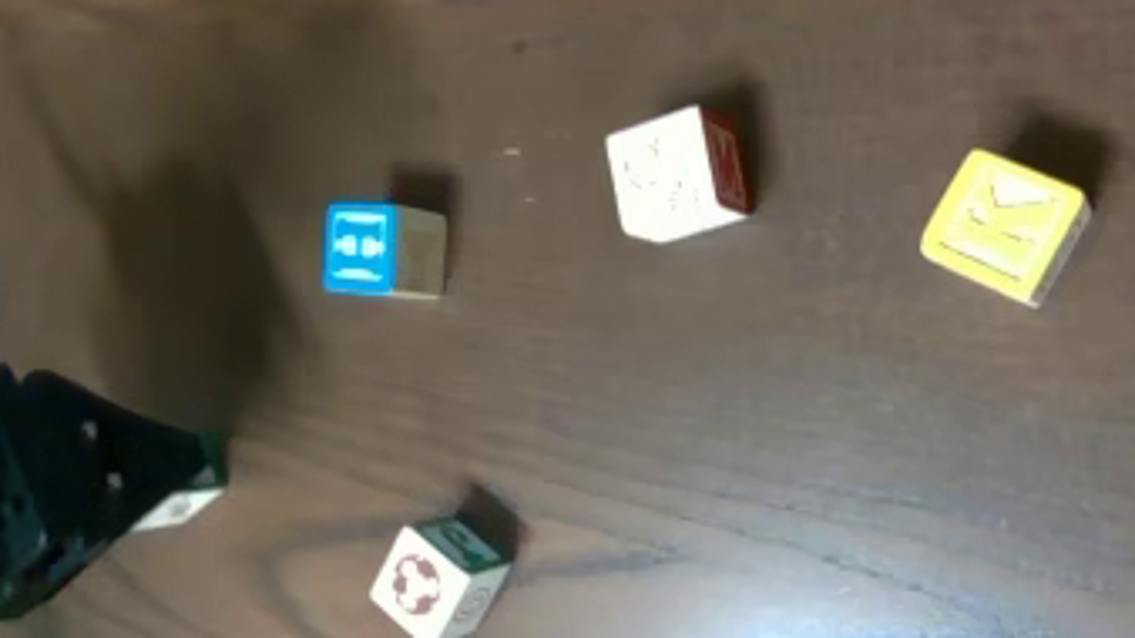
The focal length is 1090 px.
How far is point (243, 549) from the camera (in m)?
0.444
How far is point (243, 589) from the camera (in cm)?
44.5
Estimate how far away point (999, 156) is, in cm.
26.9
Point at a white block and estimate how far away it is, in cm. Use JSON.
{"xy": [679, 176], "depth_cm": 31.2}
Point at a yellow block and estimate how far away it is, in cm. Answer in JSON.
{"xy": [1009, 223], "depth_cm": 26.9}
